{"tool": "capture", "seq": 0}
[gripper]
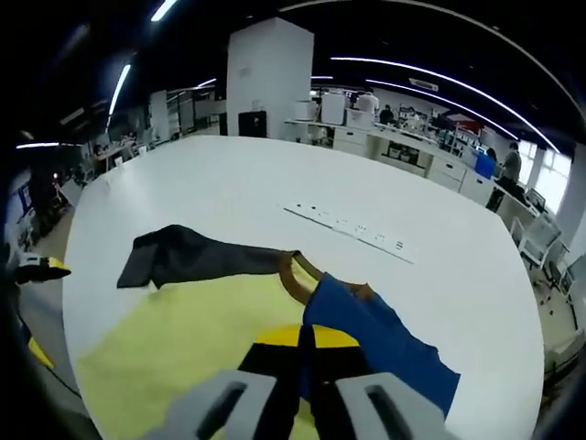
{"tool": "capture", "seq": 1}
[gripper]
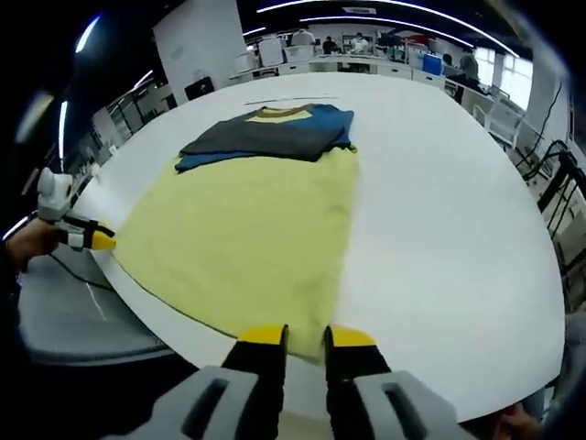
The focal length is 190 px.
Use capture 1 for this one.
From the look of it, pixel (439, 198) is 6.7in from the camera.
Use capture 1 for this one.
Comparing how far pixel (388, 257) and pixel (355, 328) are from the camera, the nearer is pixel (355, 328).
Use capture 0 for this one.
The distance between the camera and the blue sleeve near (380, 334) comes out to 7.3in.
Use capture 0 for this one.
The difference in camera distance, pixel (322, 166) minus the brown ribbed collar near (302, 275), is 16.2in.
